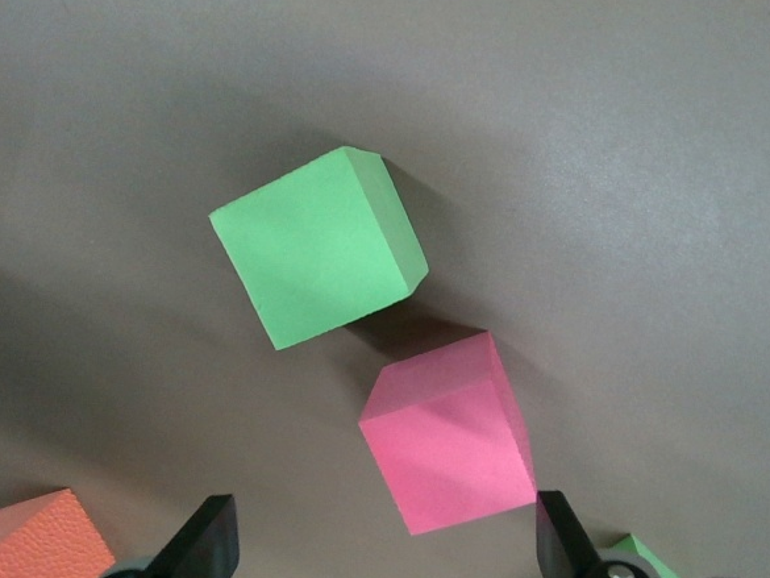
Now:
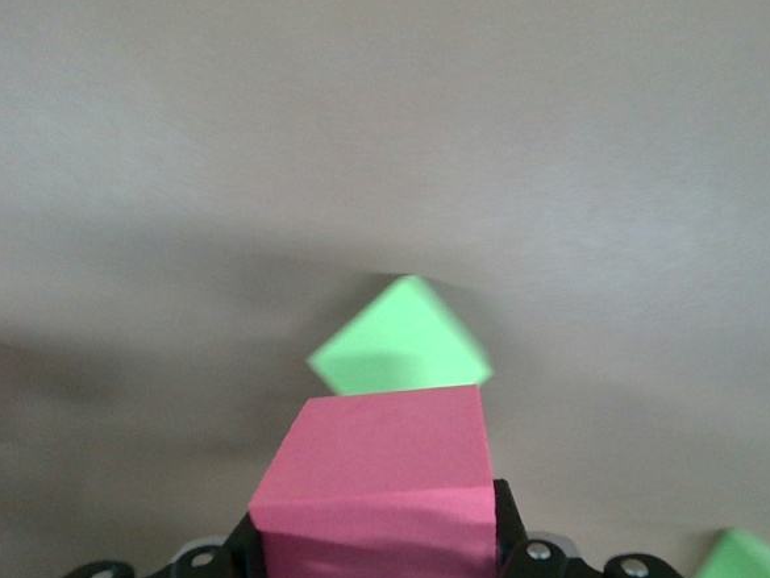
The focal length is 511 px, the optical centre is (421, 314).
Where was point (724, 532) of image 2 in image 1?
[623, 537]
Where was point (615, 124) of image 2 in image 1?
[680, 37]
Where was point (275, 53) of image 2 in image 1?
out of view
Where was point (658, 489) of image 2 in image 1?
[572, 474]
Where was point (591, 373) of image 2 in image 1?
[543, 331]
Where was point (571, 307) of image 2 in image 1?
[547, 250]
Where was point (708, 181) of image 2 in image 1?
[765, 149]
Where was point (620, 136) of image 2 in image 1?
[681, 56]
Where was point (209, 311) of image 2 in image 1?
[131, 123]
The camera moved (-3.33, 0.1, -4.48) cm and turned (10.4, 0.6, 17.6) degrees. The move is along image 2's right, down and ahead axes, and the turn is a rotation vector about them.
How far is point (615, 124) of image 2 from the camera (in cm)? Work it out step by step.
In image 1: (680, 37)
Lens distortion: small
With the camera's turn undone = (680, 37) rotated by (-10.4, -0.6, -17.6) degrees = (578, 90)
Parallax in x = 578 - 615 = -37 px
Pixels from centre = 578 - 421 = 157 px
Depth = (focal length * move right - pixels from centre * move ahead) / parallax = (511 * (-3.33) - 157 * (-4.48)) / (-37) = (-1701.63 - (-703.36)) / (-37) = -998.27 / (-37) = 27.0 cm
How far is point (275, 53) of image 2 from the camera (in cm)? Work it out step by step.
In image 1: out of view, so can't triangulate
Estimated depth: about 27.2 cm
